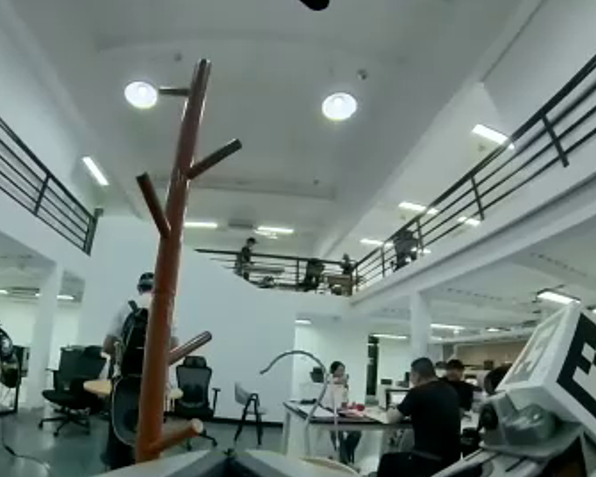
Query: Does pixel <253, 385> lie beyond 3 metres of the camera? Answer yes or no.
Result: yes
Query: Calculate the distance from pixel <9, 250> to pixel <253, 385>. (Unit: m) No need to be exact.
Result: 4.61 metres
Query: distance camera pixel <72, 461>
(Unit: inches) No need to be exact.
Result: 56 inches
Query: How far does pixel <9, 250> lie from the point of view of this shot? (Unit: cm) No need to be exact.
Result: 260 centimetres
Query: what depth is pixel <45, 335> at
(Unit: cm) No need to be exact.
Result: 292 centimetres
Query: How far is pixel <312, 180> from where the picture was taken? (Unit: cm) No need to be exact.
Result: 613 centimetres
